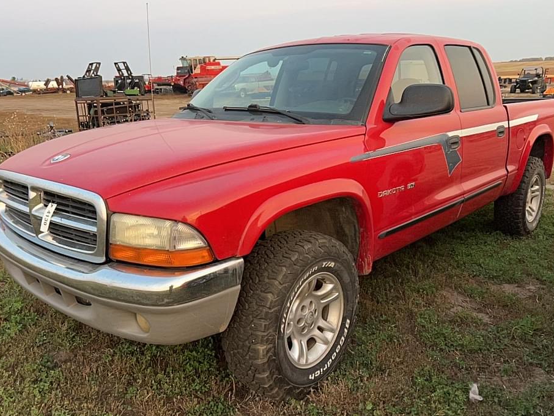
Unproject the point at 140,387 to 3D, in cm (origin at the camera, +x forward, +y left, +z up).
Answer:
(268, 72, -95)

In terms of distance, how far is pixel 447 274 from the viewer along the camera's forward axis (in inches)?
161

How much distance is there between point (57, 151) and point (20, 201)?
32cm

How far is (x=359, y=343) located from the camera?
3089mm

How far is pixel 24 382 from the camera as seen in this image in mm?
2680

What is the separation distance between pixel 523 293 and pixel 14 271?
3436 millimetres

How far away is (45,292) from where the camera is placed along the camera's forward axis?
251cm

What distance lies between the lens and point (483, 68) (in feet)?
14.0

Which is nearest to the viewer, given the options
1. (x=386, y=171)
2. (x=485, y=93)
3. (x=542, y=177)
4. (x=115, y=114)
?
(x=386, y=171)

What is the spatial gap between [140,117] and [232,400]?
1155cm

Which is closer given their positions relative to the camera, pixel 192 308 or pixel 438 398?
pixel 192 308

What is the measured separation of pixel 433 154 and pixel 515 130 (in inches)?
60.7

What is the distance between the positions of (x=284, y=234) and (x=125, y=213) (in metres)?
0.83

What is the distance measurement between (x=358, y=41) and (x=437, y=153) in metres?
0.93

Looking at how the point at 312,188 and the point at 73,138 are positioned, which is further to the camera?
the point at 73,138

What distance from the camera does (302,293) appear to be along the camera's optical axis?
2565 mm

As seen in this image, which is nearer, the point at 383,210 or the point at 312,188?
the point at 312,188

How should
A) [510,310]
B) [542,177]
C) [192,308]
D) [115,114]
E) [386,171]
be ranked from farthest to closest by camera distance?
1. [115,114]
2. [542,177]
3. [510,310]
4. [386,171]
5. [192,308]

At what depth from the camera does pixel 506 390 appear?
265cm

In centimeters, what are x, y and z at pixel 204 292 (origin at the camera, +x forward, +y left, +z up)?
(208, 30, -35)

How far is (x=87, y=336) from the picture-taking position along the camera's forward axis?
124 inches

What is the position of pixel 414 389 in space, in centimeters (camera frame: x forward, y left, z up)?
(262, -71, -93)

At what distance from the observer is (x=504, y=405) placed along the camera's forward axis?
8.28ft
